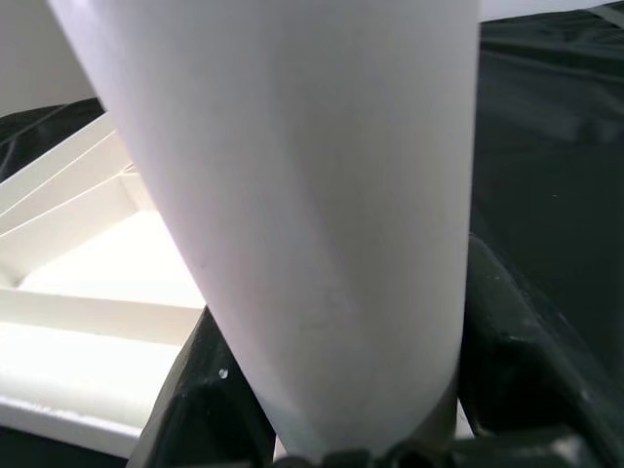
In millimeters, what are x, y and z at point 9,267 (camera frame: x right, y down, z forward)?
(-217, 27, 281)

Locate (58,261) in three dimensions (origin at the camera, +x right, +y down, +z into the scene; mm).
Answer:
(-191, 24, 296)

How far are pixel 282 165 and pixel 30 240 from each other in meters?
0.313

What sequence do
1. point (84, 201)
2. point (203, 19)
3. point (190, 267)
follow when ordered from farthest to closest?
point (84, 201) → point (190, 267) → point (203, 19)

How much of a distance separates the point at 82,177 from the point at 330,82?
355mm

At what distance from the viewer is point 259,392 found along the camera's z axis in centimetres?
6.1

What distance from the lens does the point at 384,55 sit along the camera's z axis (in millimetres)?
45

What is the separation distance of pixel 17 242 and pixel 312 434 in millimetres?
307

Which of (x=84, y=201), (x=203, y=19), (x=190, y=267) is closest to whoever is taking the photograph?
(x=203, y=19)

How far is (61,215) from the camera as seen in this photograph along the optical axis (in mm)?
300

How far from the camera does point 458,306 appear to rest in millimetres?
58

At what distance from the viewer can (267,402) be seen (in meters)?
0.062

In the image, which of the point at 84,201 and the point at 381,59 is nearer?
the point at 381,59

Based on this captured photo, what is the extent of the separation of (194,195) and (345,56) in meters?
0.027

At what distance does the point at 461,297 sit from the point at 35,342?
0.827 ft

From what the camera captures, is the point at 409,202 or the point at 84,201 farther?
the point at 84,201

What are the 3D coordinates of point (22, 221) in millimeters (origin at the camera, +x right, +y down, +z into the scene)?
(-222, -6, 300)

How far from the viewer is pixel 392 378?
0.056 m

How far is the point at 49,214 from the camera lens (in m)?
0.295

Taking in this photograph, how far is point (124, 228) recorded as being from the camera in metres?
0.315

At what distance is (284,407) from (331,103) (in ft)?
0.147

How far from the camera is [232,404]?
5.9 centimetres

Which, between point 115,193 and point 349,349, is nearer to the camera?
point 349,349
